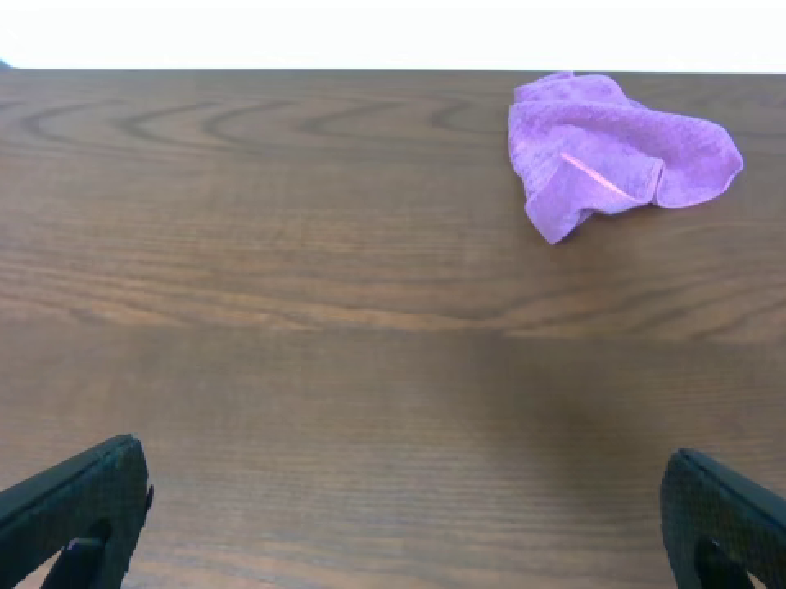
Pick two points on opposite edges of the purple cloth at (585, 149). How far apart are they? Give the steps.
Physical size ≈ 16.4 cm
Edges: (515, 169), (695, 119)
Size in the image = sqrt((695 - 515)^2 + (169 - 119)^2) = 187 px
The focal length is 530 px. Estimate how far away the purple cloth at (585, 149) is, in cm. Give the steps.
Distance from the camera = focal length * physical size / size in the image = 530 * 16.4 / 187 = 46.5 cm
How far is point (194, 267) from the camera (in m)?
0.451
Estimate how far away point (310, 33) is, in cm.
61.0
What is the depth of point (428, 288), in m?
0.433
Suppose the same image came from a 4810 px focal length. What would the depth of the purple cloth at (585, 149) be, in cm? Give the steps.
Distance from the camera = focal length * physical size / size in the image = 4810 * 16.4 / 187 = 421.8 cm
